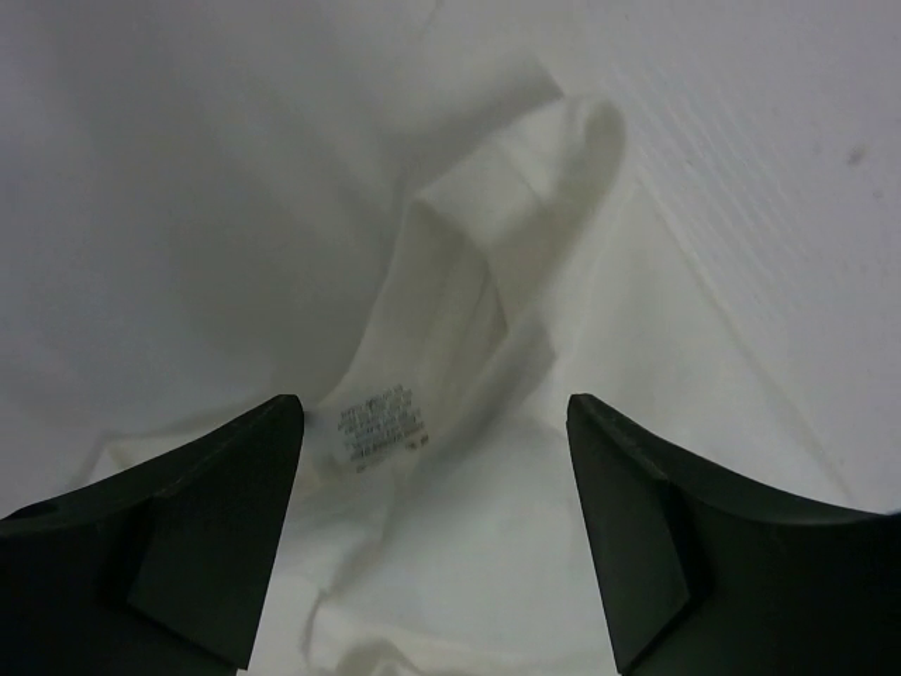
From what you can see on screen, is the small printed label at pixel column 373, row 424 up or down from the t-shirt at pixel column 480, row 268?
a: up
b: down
b
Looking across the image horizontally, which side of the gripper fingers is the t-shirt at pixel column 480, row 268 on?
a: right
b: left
a
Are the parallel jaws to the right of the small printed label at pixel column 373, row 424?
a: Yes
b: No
a
